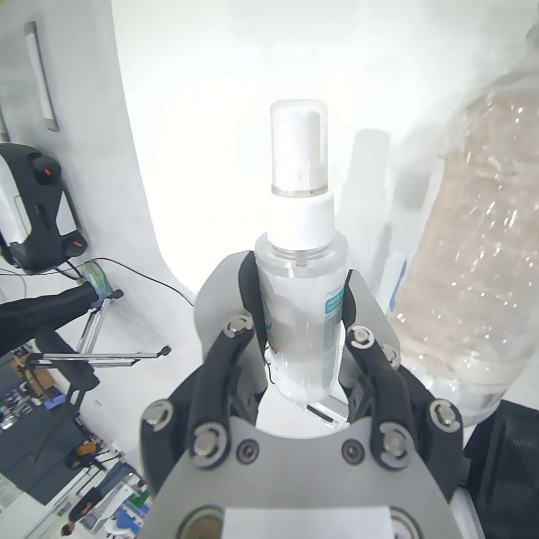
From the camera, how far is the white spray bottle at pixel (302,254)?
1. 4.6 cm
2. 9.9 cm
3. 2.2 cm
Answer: 2. 9.9 cm
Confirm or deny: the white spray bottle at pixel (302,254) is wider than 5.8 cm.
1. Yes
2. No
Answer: 2. No
